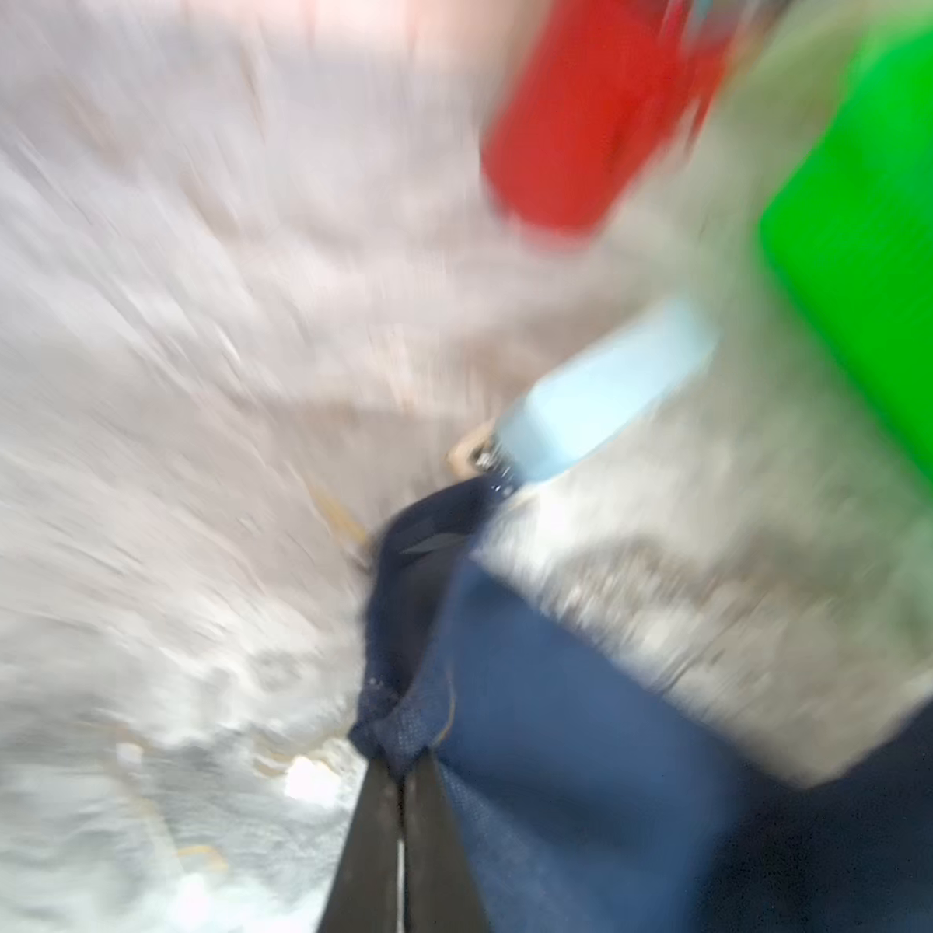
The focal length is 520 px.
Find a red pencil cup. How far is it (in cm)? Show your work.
Pixel: (619, 82)
Edges: (524, 69), (664, 144)
Apparent size = sqrt((664 - 524)^2 + (144 - 69)^2) = 159 px
Actual size: about 7.5 cm
Depth = focal length * actual size / apparent size = 520 * 7.5 / 159 = 24.5 cm
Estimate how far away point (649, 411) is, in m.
0.300
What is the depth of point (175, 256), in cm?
25.0
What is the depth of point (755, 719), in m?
0.262
